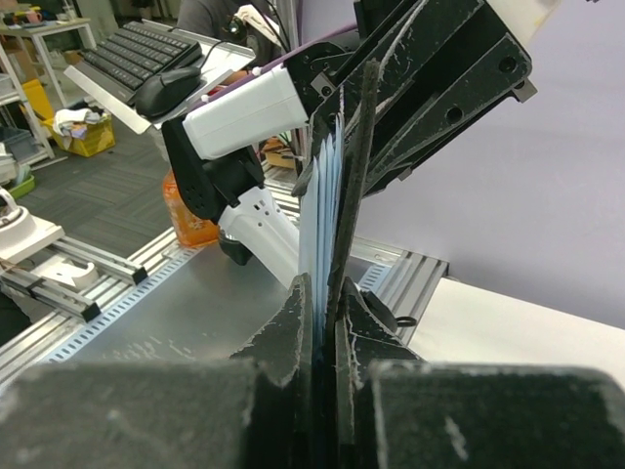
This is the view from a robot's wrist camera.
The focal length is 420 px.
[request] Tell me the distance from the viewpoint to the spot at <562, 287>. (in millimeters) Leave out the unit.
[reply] 690
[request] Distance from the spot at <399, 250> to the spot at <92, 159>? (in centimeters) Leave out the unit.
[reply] 310.2
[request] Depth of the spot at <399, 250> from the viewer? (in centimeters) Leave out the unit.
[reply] 83.1
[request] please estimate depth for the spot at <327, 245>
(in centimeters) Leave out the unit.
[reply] 10.3
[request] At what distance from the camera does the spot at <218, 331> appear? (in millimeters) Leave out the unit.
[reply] 700
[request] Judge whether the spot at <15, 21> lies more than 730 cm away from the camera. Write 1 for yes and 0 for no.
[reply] 0
